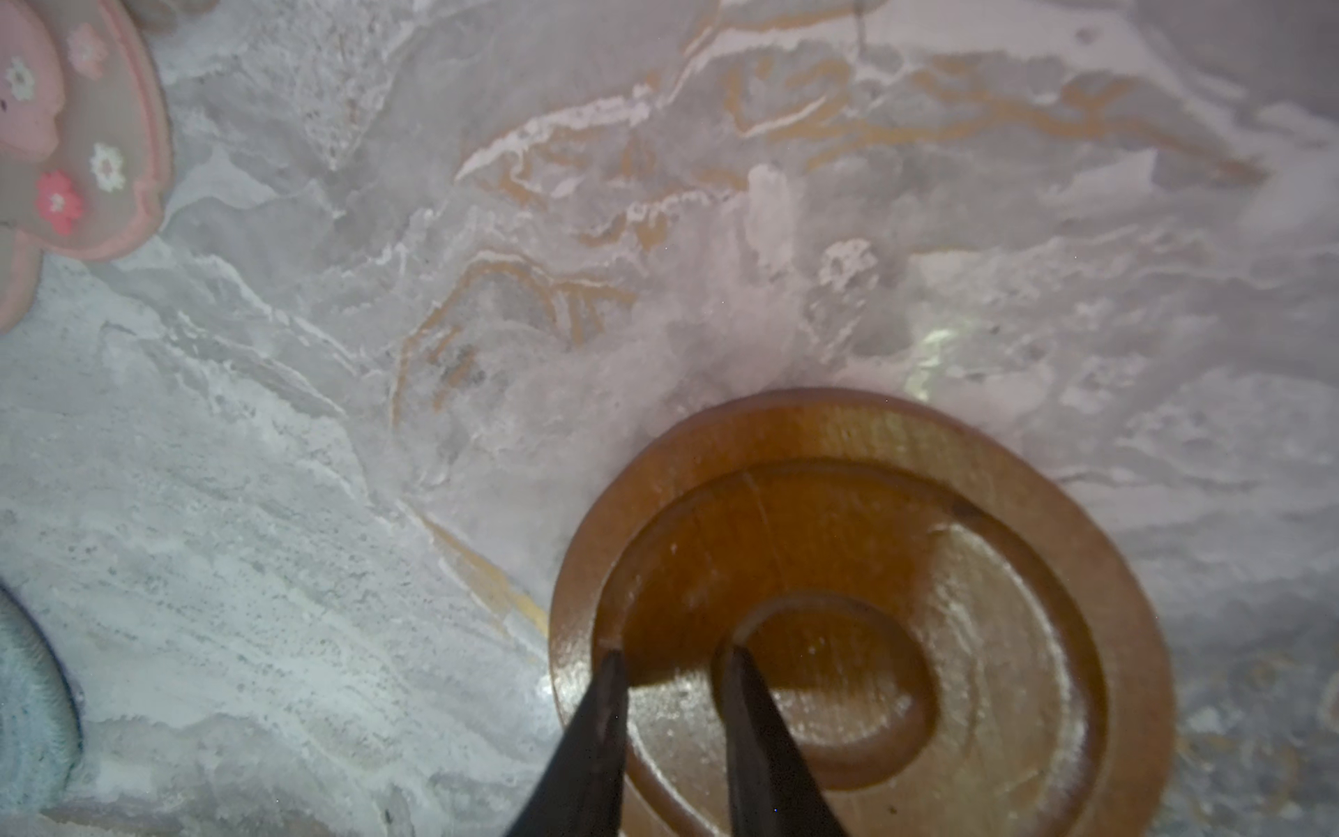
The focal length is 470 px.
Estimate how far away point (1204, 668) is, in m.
0.081
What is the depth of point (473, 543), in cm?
11.2
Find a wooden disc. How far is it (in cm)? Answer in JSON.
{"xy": [825, 527], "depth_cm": 8.4}
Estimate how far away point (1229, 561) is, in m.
0.077
